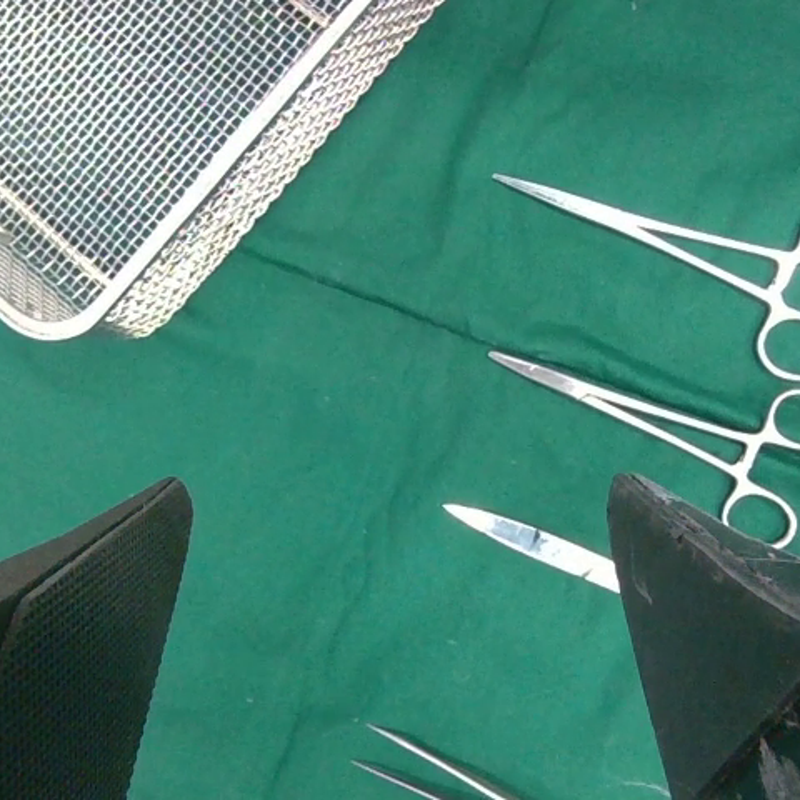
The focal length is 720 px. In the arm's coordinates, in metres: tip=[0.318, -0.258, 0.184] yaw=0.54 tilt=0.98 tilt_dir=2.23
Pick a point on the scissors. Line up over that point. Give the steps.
Scissors: pixel (619, 220)
Where the gripper would land: (464, 481)
Gap right in the image ≈ 0.066 m
Gap up in the image ≈ 0.110 m
Image right, in the arm's axes = (cos(yaw), sin(yaw)) = (cos(0.54), sin(0.54)) = (0.858, 0.514)
Image up, in the arm's axes = (-sin(yaw), cos(yaw)) = (-0.514, 0.858)
Move = gap right * image right + gap up * image up = 0.066 * (0.858, 0.514) + 0.110 * (-0.514, 0.858) = (0.000, 0.128) m
Goal = tip + move = (0.318, -0.258) + (0.000, 0.128) = (0.318, -0.130) m
Distance to move = sqrt(0.000^2 + 0.128^2) = 0.128 m
Lined up to begin with (within 0.02 m)? 0.128 >= 0.02, so no
